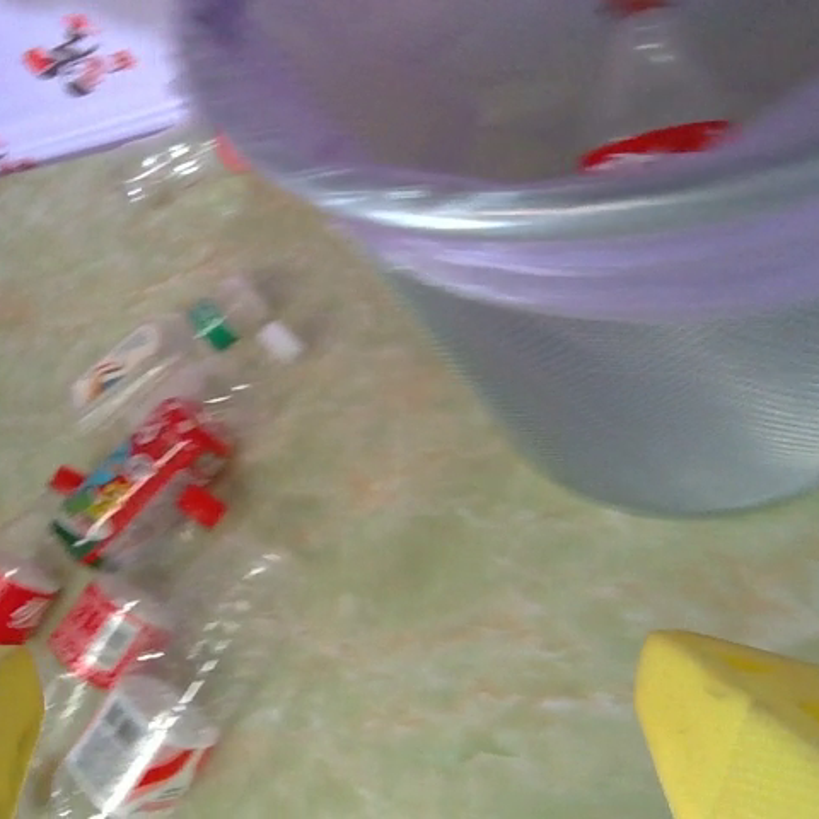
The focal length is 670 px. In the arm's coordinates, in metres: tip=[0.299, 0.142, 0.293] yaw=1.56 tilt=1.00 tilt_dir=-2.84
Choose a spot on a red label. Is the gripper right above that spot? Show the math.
Red label: at (101, 638)
Where the gripper would land: (597, 732)
Error right in the picture ≈ -0.260 m
Error up in the picture ≈ 0.057 m
Picture right, in the arm's axes = (cos(yaw), sin(yaw)) = (cos(1.56), sin(1.56)) = (0.011, 1.000)
Picture up, in the arm's axes = (-sin(yaw), cos(yaw)) = (-1.000, 0.011)
Move = error right × picture right + error up × picture up = -0.260 × (0.011, 1.000) + 0.057 × (-1.000, 0.011) = (-0.060, -0.259) m
Target = tip + move = (0.299, 0.142) + (-0.060, -0.259) = (0.239, -0.117) m
Length of the move = √((-0.060)² + (-0.259)²) = 0.266 m
Lined up (within 0.02 m)? 0.266 ≥ 0.02, so no
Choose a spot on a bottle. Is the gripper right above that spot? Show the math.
Bottle: at (657, 106)
Where the gripper would land: (597, 732)
Error right in the picture ≈ 0.090 m
Error up in the picture ≈ 0.235 m
Picture right, in the arm's axes = (cos(yaw), sin(yaw)) = (cos(1.56), sin(1.56)) = (0.011, 1.000)
Picture up, in the arm's axes = (-sin(yaw), cos(yaw)) = (-1.000, 0.011)
Move = error right × picture right + error up × picture up = 0.090 × (0.011, 1.000) + 0.235 × (-1.000, 0.011) = (-0.234, 0.093) m
Target = tip + move = (0.299, 0.142) + (-0.234, 0.093) = (0.065, 0.235) m
Length of the move = √((-0.234)² + 0.093²) = 0.252 m
Lined up (within 0.02 m)? 0.252 ≥ 0.02, so no
